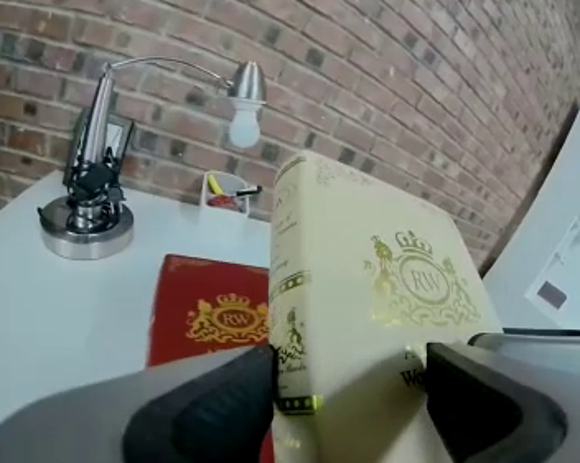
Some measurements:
What's the range from the camera to the cream book seen at (353, 366) in millimeters? Number only.
80
Estimate the camera's range to the red book seen at (206, 322). Answer in millimeters. Number only.
251
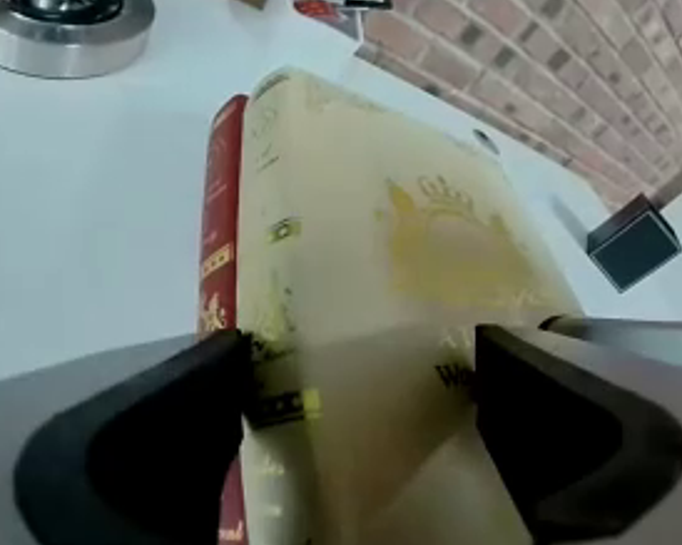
What's the range from the camera to the red book seen at (220, 240) in millimeters? Number only.
151
Estimate the camera's range to the cream book seen at (377, 240). Answer in millimeters. Number only.
107
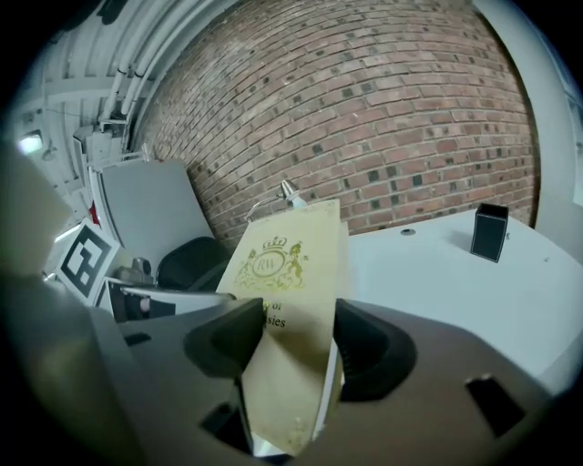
What's the range from the camera to the cream book seen at (287, 299) in millimeters? Number only.
98
Estimate the camera's range to the surface at (371, 193). Answer in millimeters. Number only.
504
